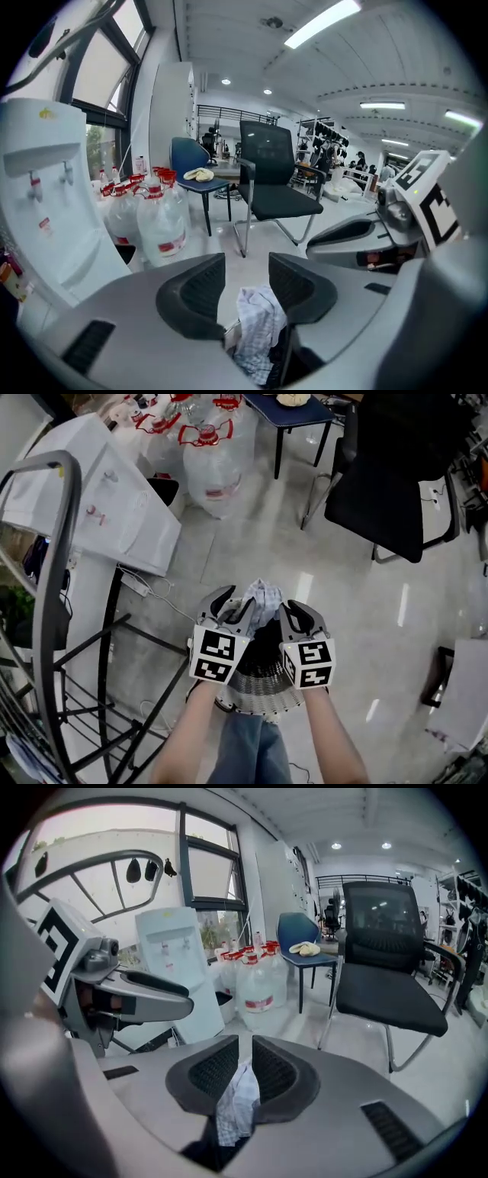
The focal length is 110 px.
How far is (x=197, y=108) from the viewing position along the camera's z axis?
5.307 metres

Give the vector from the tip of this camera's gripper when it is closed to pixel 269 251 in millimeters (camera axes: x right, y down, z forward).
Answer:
(184, 367, 726)

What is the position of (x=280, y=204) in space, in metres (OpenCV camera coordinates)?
(0.199, 0.042, 0.630)

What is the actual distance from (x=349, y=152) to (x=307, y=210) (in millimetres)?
5009

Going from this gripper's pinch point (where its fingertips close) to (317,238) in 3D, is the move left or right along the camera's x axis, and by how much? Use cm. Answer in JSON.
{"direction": "right", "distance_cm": 9.4}

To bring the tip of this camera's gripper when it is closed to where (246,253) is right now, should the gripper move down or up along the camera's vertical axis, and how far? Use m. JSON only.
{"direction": "down", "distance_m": 0.356}

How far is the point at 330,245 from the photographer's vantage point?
0.363ft

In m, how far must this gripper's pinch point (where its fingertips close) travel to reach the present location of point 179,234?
0.576

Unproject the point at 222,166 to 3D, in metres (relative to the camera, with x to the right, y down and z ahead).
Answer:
(-0.659, -0.897, 3.265)

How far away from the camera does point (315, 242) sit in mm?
141

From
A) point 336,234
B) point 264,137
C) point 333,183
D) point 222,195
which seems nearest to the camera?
point 336,234

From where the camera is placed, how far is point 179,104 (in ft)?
3.255

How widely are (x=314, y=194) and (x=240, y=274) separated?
238.2cm

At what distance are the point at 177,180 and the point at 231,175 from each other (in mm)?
1661

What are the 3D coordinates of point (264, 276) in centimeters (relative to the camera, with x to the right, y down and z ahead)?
(12.0, 49.6, 62.5)

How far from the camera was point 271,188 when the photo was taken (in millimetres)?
880

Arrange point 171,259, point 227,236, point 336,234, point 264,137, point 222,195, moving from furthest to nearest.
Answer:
point 222,195, point 227,236, point 264,137, point 171,259, point 336,234

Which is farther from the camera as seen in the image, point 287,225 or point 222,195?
point 222,195

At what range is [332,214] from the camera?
59.16 inches

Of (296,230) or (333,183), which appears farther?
(333,183)

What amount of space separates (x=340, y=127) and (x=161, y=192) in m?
5.666

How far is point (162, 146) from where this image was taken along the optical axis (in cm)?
109.6

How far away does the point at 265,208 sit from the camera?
22.30 inches

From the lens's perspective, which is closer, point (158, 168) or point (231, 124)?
point (158, 168)

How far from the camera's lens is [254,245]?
891mm

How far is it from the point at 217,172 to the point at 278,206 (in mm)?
2198

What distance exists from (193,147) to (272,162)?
30.52 inches
